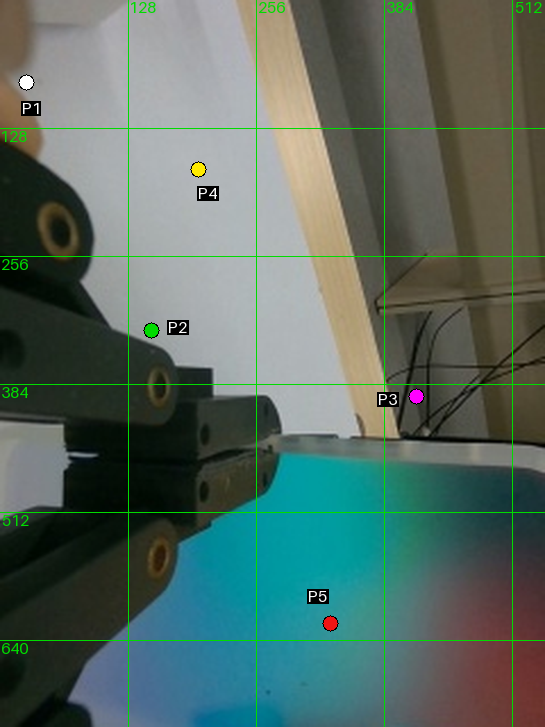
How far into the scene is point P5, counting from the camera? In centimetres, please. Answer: About 11.3 centimetres.
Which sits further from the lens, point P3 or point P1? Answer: Point P3.
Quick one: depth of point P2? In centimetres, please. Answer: About 26.9 centimetres.
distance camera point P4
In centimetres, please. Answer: About 29.8 centimetres.
